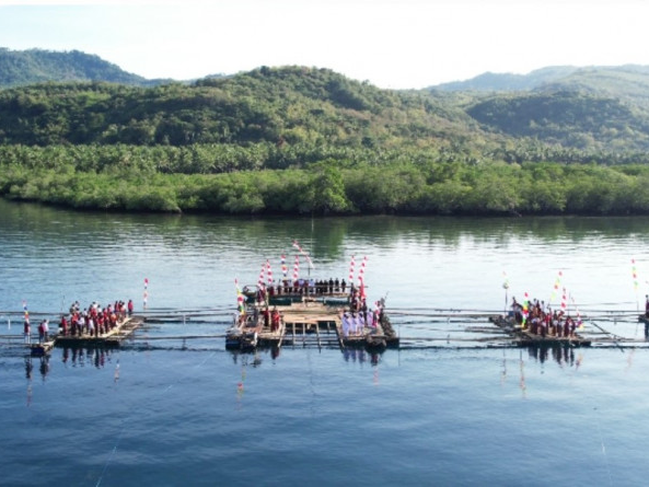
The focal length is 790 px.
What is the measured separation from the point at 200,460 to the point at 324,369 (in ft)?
40.7

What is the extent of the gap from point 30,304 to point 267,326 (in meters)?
18.0

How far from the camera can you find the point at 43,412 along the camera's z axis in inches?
1354

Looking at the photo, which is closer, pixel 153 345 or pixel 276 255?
pixel 153 345

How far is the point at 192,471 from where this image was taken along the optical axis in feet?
95.8

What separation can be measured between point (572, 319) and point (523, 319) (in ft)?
10.5

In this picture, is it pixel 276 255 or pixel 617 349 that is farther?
pixel 276 255

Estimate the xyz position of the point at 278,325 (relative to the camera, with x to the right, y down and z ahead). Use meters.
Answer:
(-2.74, 4.88, 47.02)

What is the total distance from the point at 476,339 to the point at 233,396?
16244 millimetres

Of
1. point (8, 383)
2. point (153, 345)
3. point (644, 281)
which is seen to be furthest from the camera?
point (644, 281)

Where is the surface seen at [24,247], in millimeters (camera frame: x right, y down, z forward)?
(-29759, 438, 77382)

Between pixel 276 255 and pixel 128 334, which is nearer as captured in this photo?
pixel 128 334

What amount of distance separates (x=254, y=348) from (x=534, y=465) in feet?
59.6

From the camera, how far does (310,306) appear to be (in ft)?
174

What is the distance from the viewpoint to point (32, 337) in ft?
149

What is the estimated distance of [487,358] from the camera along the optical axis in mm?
44687

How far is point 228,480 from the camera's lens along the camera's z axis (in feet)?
93.9

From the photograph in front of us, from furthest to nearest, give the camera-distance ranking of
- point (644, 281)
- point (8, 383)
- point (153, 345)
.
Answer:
point (644, 281) > point (153, 345) > point (8, 383)

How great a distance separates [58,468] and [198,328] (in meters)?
20.6

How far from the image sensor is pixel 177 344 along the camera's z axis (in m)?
45.8

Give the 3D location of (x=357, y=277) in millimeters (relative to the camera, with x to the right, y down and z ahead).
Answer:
(2658, 2765, 64771)

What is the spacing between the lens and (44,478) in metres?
28.3

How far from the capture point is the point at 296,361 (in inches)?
1686
